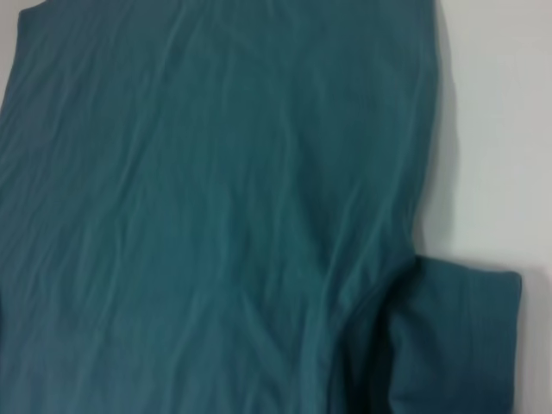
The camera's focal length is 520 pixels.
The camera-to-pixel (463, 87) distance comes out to 278 mm.
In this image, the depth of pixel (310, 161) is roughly 316 mm.
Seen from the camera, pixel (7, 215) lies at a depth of 514 mm.
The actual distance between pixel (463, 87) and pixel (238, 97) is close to 164 mm.
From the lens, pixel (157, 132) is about 421 mm away.
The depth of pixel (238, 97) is 379 mm.
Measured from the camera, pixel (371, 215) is 276 mm away.
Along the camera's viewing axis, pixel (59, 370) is 376 mm out.
